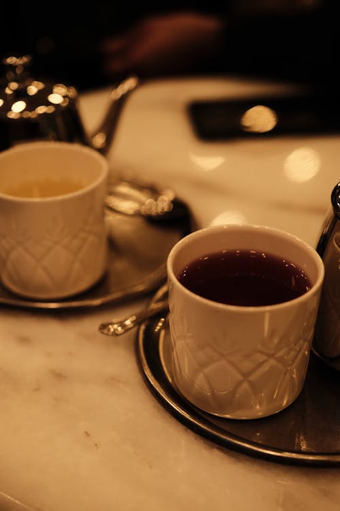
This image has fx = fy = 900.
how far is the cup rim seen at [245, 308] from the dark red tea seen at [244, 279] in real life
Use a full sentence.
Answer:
Between the dark red tea seen at [244, 279] and the cup rim seen at [245, 308], the distance is 5.1 centimeters.
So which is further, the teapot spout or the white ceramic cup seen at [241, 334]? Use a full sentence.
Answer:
Of the teapot spout and the white ceramic cup seen at [241, 334], the one with the larger depth is the teapot spout.
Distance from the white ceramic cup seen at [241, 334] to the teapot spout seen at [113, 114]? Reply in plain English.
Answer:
Straight-line distance, the teapot spout seen at [113, 114] to the white ceramic cup seen at [241, 334]: 26.6 centimeters.
